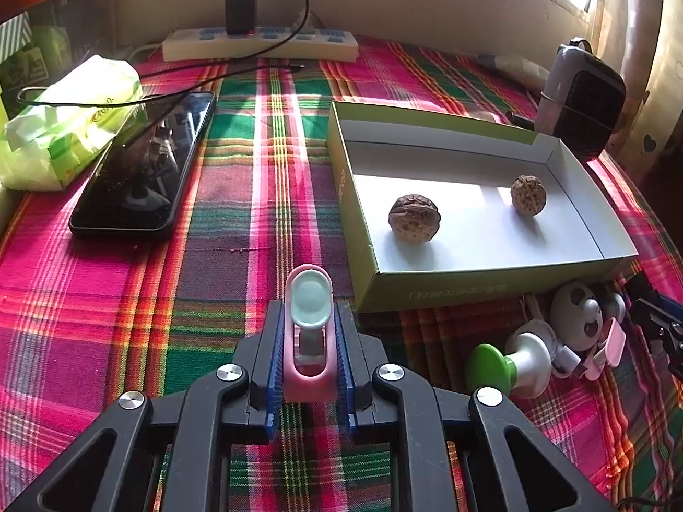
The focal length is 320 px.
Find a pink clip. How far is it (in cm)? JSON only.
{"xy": [315, 383], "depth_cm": 9.4}
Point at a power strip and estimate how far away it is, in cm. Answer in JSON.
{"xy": [187, 44], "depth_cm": 33.9}
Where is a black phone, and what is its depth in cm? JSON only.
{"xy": [132, 195], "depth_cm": 17.8}
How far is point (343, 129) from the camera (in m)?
0.236
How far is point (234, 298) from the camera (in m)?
0.153
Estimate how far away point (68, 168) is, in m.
0.179
